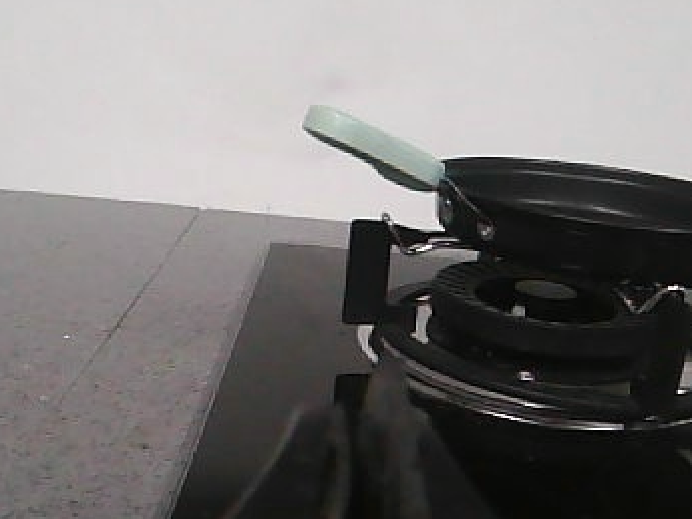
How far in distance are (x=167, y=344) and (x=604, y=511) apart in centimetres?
22.2

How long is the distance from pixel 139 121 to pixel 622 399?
1.484 ft

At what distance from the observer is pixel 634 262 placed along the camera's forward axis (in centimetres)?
39.4

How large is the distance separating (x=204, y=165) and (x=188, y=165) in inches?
0.48

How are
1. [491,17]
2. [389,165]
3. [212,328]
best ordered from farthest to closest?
[491,17], [212,328], [389,165]

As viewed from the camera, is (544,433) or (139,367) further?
(139,367)

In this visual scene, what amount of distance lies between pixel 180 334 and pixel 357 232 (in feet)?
0.354

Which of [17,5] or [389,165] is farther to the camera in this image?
[17,5]

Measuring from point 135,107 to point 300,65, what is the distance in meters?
0.126

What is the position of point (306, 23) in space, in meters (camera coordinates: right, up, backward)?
(-0.028, 0.172, -0.716)

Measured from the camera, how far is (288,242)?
67.8 centimetres

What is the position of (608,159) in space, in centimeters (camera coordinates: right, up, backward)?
(19.9, 7.5, -74.2)

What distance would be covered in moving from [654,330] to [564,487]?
0.083 metres

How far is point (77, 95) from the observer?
73.3cm

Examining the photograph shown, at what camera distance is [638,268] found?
0.395m

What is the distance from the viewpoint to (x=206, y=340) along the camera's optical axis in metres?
0.485

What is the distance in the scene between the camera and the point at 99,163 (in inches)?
29.43

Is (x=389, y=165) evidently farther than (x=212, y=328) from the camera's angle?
No

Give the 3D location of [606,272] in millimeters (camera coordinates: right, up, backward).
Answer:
(106, -5, -398)

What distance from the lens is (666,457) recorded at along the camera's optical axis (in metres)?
0.393

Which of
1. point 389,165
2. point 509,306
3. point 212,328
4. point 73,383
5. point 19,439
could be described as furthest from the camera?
point 212,328

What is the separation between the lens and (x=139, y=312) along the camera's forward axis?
20.31 inches

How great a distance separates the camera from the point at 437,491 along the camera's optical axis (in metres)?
0.092
